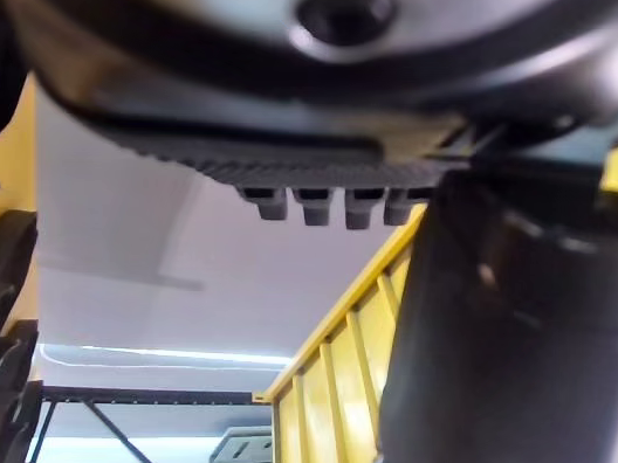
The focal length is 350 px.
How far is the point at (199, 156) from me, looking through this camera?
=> about 6.4cm
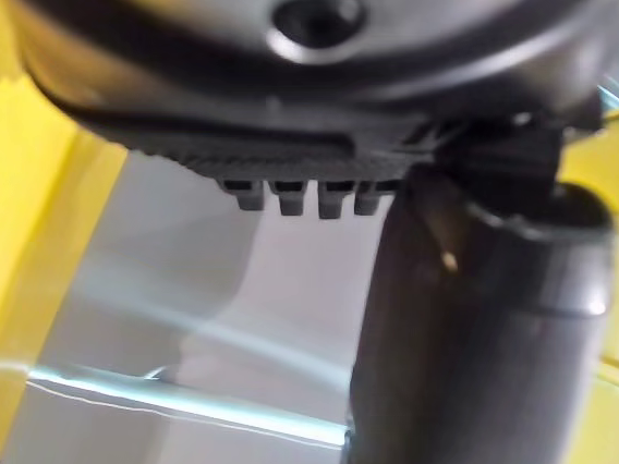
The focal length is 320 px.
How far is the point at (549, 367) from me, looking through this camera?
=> about 4.6cm
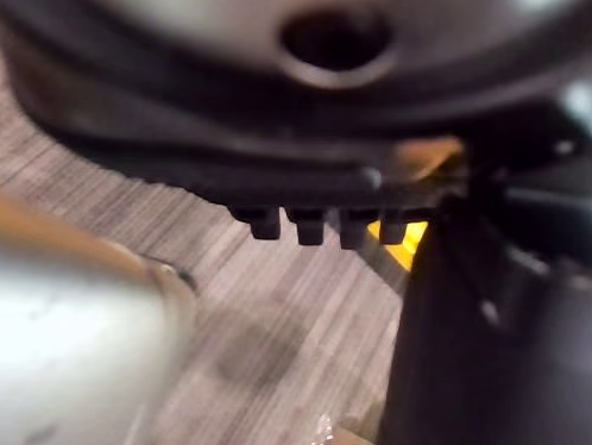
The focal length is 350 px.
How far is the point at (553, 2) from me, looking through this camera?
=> about 4.3cm
